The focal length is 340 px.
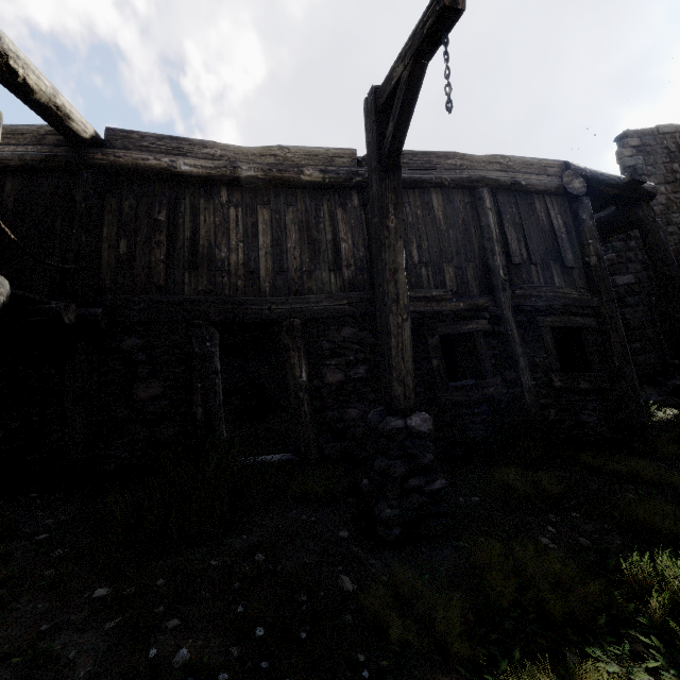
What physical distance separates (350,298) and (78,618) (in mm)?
4907

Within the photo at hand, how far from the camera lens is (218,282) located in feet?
18.4

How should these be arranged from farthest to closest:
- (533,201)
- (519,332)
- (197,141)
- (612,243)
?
1. (612,243)
2. (533,201)
3. (519,332)
4. (197,141)

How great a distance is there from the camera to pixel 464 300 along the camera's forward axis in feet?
21.3

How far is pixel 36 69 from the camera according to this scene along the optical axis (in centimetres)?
406

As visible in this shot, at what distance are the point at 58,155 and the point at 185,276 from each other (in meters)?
2.63

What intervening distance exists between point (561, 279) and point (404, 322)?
5154 millimetres

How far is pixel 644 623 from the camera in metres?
2.43

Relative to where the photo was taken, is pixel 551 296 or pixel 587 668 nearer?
pixel 587 668

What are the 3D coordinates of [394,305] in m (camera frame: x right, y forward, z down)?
(0.60, 3.71, -0.38)

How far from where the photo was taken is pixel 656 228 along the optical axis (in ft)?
25.3

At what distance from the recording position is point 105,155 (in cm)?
543

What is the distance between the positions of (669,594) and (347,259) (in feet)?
17.9

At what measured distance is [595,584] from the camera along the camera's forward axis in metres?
2.91

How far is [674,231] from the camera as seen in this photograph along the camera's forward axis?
12.7 meters

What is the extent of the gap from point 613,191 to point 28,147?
446 inches

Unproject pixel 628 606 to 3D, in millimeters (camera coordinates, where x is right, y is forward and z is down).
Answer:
(2191, 2582, 2021)

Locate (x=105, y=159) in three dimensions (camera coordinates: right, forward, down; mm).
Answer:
(-3736, 5422, -2872)

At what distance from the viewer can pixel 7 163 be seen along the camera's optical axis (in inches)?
203

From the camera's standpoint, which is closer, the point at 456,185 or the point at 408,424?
the point at 408,424

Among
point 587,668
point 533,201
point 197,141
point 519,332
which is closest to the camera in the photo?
point 587,668

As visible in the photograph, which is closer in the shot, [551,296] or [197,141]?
[197,141]

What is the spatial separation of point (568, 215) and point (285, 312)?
645 centimetres
